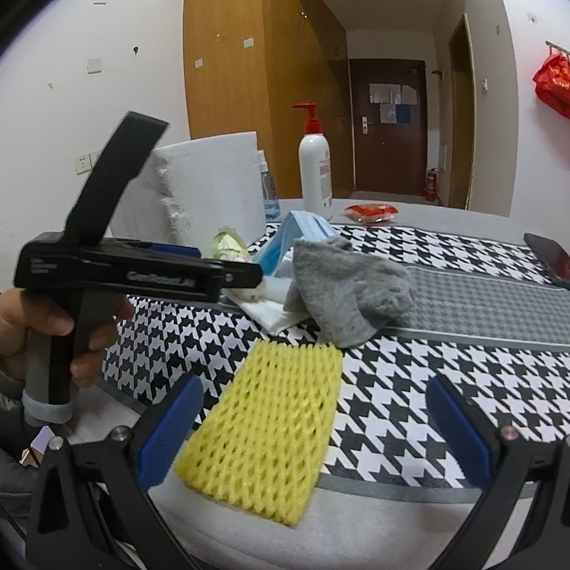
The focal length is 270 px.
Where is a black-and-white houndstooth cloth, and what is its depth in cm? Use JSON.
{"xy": [377, 454], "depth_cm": 12.6}
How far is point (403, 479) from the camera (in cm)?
11.1
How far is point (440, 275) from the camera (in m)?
0.271
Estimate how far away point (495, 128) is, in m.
1.032
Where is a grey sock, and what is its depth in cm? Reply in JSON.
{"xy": [350, 293], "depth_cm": 20.1}
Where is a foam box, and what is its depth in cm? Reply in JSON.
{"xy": [199, 187], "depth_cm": 25.6}
